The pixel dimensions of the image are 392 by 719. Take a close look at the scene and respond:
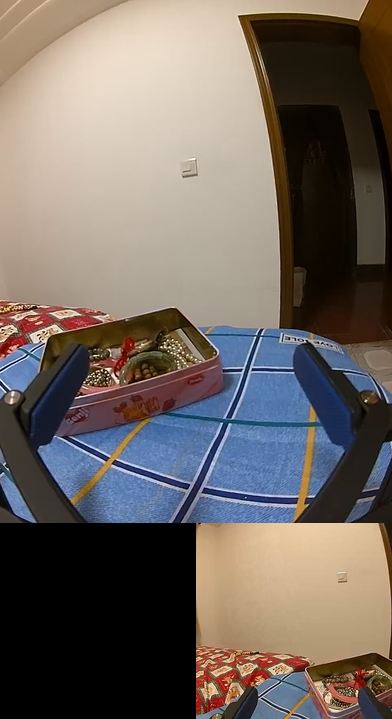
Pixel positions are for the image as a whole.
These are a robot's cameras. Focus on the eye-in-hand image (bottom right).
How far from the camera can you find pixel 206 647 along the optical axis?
1003mm

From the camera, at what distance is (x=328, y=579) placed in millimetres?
1293

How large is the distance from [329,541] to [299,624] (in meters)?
0.914

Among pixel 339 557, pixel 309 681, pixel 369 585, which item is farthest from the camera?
pixel 339 557

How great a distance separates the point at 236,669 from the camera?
40.4 centimetres

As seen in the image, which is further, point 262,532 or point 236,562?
point 236,562

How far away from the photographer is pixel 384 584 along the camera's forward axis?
41.55 inches

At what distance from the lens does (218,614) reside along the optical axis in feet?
6.969

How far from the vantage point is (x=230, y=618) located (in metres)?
1.980

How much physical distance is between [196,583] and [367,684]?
96.36 inches

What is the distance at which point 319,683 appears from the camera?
0.971ft

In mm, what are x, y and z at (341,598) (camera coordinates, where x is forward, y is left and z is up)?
(1256, -432, 217)

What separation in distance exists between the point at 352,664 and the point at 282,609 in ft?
4.223

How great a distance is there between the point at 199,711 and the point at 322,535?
157.0 centimetres

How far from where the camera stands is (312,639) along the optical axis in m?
1.438

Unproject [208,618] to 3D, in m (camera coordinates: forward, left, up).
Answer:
(2.002, 1.358, 0.109)

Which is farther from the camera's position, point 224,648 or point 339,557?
point 224,648
